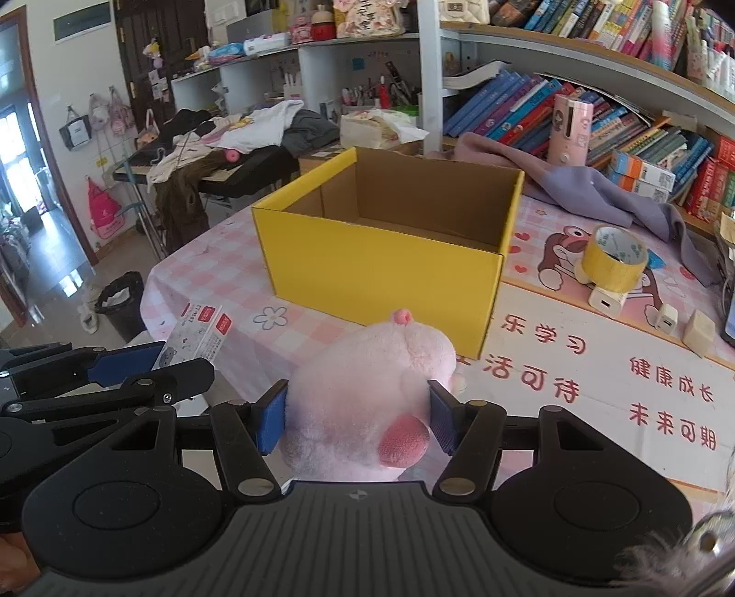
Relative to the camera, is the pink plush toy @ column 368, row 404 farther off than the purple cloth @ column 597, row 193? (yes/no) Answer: No.
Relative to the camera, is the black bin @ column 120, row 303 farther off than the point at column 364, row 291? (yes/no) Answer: Yes.
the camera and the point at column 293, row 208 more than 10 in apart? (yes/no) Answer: Yes.
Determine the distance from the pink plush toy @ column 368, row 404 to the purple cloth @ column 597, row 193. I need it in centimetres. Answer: 60.2
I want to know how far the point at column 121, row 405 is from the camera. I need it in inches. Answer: 4.2
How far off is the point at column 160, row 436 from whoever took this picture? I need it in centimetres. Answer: 6.7
